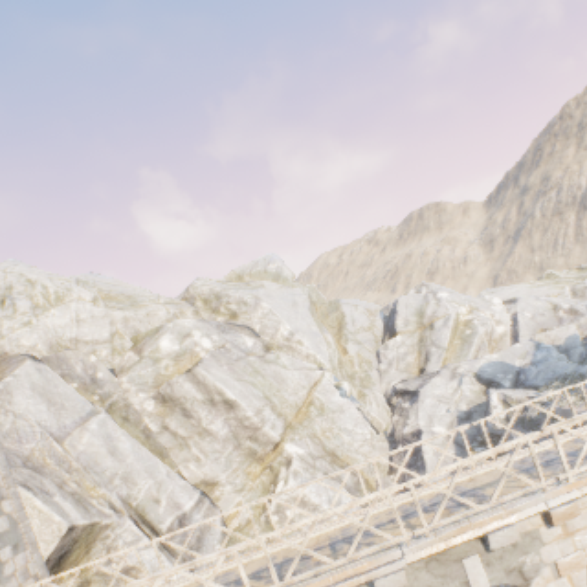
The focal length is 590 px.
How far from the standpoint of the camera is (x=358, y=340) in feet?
114

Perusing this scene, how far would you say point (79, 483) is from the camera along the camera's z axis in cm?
2068

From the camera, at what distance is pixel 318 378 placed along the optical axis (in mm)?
30112

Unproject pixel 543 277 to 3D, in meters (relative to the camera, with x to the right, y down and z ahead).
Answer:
(20.72, -0.99, 47.74)

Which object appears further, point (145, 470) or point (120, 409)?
point (120, 409)

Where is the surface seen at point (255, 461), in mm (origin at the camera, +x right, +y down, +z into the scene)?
(-1689, 7813, 26137)

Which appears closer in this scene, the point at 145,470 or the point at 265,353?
the point at 145,470

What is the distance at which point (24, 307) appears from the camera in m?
26.4

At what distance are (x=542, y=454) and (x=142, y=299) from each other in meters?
24.9

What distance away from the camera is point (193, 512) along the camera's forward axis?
23.0 m

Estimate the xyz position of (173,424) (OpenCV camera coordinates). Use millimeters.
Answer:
(-5381, 6123, 26470)

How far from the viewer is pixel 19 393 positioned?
2214cm

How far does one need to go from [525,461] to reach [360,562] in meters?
5.79

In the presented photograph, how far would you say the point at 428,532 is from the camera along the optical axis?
34.3ft

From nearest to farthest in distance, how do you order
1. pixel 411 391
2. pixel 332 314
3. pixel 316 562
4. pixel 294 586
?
pixel 294 586, pixel 316 562, pixel 411 391, pixel 332 314

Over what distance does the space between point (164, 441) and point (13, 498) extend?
9721mm

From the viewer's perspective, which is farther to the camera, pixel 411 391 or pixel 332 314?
pixel 332 314

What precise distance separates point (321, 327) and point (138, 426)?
1274 cm

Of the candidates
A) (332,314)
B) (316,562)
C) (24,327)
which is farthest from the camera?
(332,314)

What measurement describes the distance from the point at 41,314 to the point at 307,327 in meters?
13.4

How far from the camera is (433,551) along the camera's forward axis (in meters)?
10.3

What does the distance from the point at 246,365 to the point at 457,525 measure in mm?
19512

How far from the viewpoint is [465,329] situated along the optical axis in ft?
108
